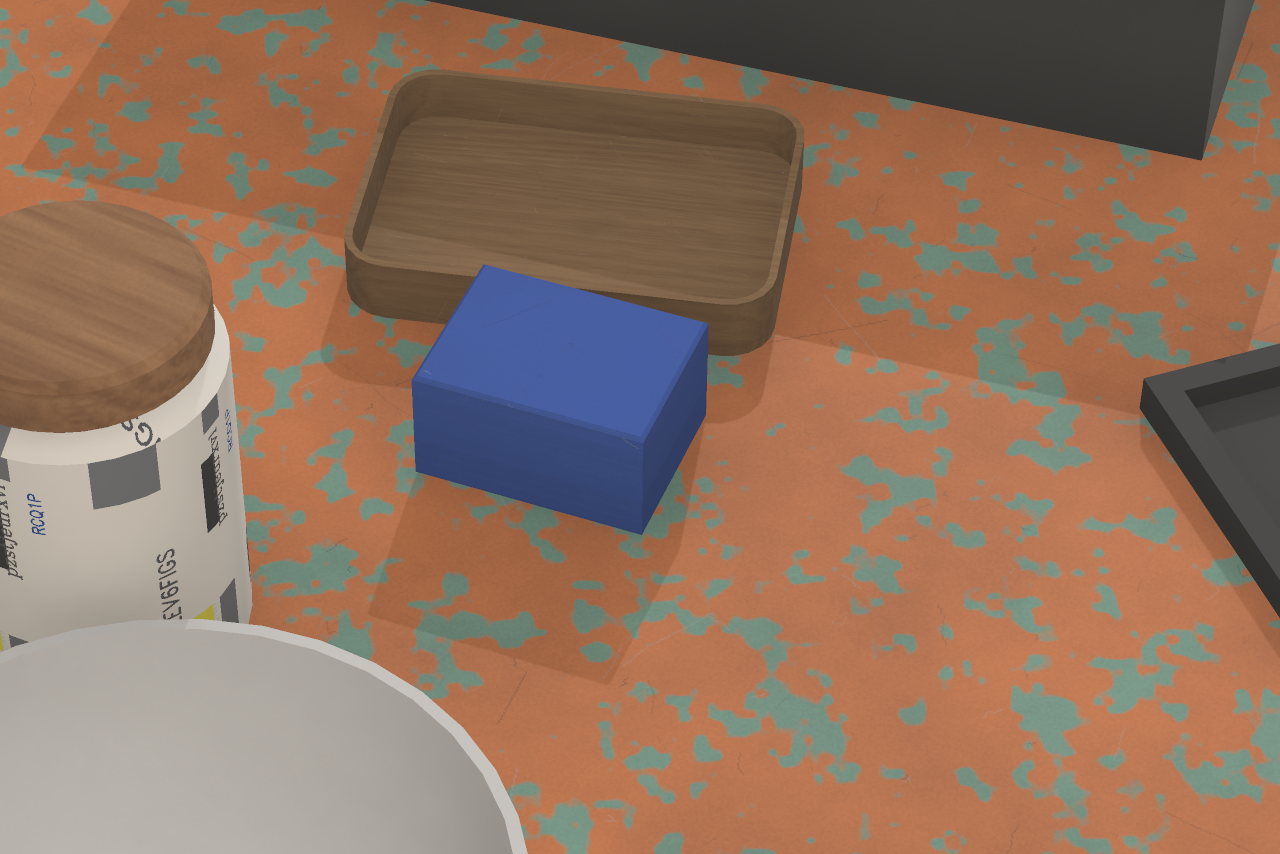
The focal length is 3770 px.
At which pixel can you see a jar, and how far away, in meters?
(114, 427), 0.804 meters

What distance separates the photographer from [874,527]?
0.910m

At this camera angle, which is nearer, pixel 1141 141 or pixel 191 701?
pixel 191 701

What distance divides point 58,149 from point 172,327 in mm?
220

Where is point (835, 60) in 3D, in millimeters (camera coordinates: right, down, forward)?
(53, -100, 1026)

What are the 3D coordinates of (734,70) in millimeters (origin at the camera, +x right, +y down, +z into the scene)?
(26, -98, 1036)

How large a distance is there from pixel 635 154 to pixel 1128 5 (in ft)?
0.445

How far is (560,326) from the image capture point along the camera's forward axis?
912mm

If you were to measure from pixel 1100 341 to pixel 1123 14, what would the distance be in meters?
0.091

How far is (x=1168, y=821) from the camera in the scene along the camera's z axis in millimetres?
845

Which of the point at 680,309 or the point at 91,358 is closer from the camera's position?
the point at 91,358

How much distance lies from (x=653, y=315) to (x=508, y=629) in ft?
0.287

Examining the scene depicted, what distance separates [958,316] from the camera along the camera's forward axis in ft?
3.166

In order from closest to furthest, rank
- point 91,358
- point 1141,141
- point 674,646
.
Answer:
point 91,358
point 674,646
point 1141,141

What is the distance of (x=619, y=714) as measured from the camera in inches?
34.11

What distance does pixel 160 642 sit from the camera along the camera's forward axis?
0.823m

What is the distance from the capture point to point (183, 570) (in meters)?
0.837

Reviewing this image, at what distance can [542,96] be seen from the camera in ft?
3.299
